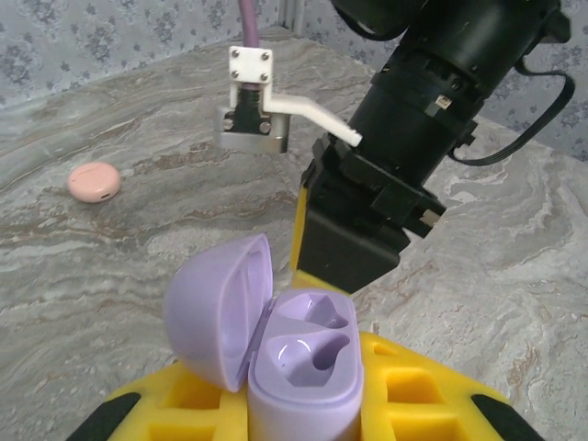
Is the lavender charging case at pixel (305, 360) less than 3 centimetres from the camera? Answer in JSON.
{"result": false}
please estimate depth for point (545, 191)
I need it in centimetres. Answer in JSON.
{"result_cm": 48.0}
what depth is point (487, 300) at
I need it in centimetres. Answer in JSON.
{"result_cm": 34.6}
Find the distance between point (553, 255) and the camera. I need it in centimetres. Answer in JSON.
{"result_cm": 39.9}
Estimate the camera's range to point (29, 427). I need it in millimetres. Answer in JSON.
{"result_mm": 231}
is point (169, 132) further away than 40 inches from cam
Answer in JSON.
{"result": false}
